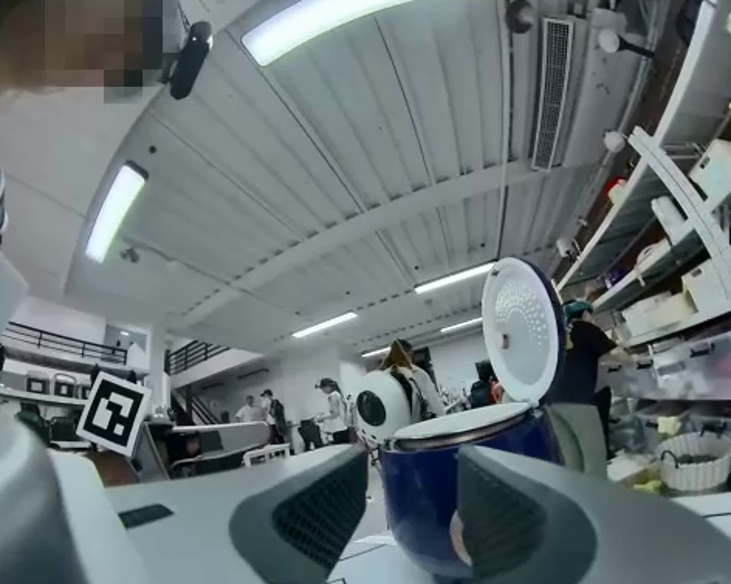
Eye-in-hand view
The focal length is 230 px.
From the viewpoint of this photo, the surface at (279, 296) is 349.6 centimetres away.
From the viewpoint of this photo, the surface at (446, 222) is 261.4 centimetres away.
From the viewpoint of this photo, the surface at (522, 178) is 181.6 centimetres away.
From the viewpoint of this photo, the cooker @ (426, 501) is 19.7 centimetres away.
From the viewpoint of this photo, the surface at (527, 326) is 33.4 centimetres away.
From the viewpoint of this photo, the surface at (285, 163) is 179.3 centimetres away.
